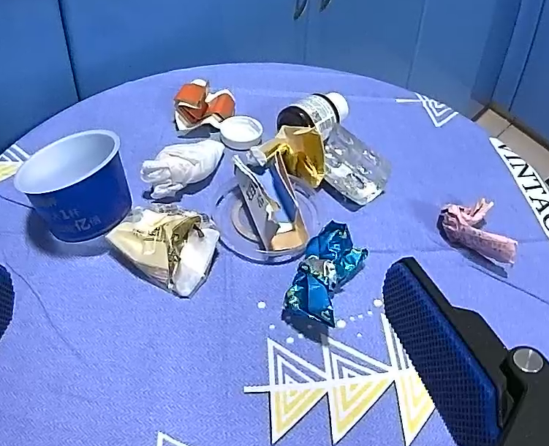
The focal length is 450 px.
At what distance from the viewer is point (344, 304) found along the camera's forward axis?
31.6 centimetres

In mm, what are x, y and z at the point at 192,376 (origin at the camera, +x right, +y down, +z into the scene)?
(-47, 97, 268)

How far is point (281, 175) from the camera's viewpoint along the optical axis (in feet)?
1.16

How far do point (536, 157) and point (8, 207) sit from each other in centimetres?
161.1

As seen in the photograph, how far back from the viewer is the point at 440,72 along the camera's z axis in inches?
42.00

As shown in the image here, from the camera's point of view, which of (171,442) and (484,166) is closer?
(171,442)

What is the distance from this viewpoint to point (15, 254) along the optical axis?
0.31 meters

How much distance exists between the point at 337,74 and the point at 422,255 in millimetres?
274

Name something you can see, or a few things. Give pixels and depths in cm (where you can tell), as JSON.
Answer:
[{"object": "blue paper cup", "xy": [75, 194], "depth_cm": 27.9}, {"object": "tabletop", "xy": [82, 376], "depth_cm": 25.5}, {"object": "gold wrapper", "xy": [163, 252], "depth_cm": 30.5}, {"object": "blue foil wrapper", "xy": [322, 270], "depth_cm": 29.9}, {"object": "clear lid", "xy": [233, 233]}]

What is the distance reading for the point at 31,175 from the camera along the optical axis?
0.31 metres

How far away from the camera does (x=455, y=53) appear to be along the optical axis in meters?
1.06

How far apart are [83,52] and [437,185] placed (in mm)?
407

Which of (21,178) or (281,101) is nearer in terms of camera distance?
(21,178)

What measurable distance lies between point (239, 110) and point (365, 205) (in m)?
0.17

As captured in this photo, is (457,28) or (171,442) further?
(457,28)

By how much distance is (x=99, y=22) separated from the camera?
44.2 cm

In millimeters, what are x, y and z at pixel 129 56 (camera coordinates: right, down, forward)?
(-174, -200, 498)

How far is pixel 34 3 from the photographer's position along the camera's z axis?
375 millimetres
